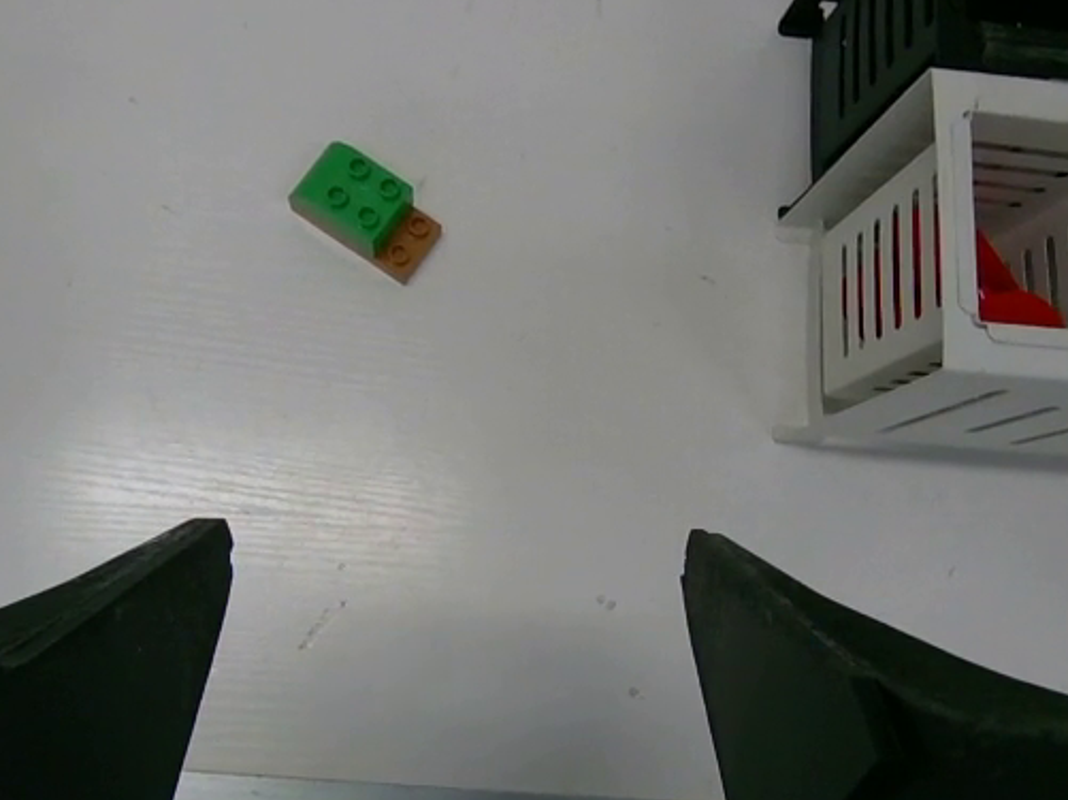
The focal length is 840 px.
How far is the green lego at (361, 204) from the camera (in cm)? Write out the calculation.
Physical size ≈ 4.5 cm
Opposite edges: (309, 169), (396, 227)
Apparent size = sqrt((396 - 309)^2 + (227 - 169)^2) = 105 px
Distance = focal length * physical size / apparent size = 840 * 4.5 / 105 = 36.0 cm
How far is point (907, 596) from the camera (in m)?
0.38
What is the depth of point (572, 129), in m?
0.40
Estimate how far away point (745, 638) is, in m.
0.11
